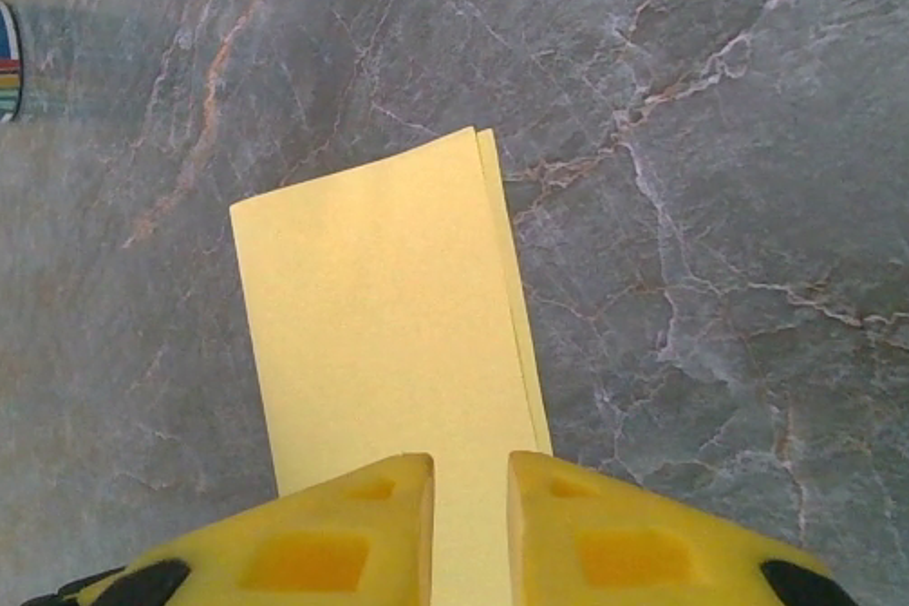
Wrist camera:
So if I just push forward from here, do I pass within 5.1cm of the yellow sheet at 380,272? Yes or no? yes
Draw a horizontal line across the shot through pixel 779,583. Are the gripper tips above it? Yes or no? yes
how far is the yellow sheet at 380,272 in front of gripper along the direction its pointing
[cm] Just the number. 8.6
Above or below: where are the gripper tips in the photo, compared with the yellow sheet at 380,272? below
